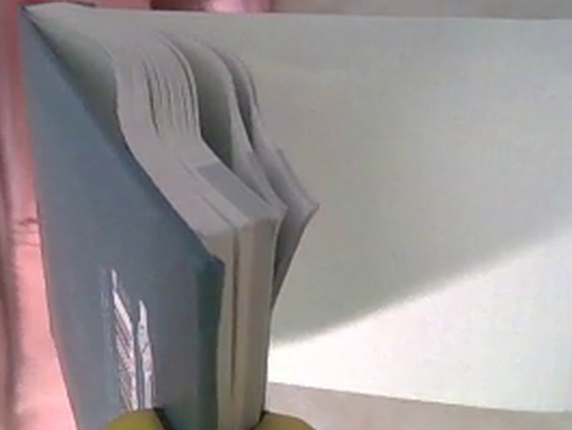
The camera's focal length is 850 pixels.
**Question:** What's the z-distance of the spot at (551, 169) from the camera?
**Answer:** 21.0cm.

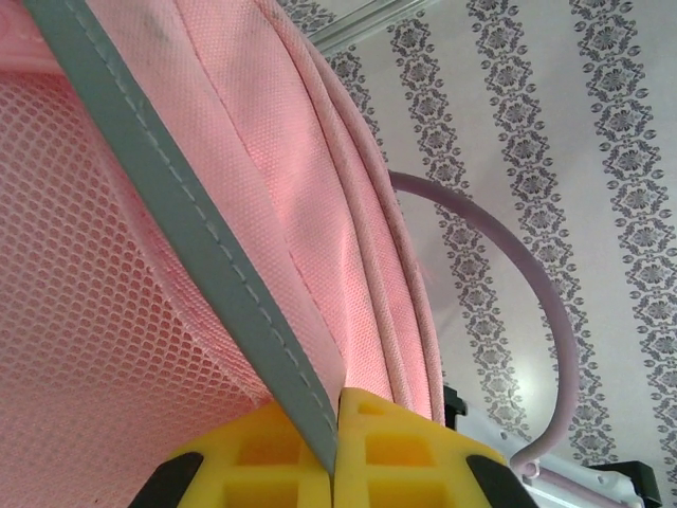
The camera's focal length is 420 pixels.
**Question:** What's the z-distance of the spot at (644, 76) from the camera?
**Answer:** 58.4cm.

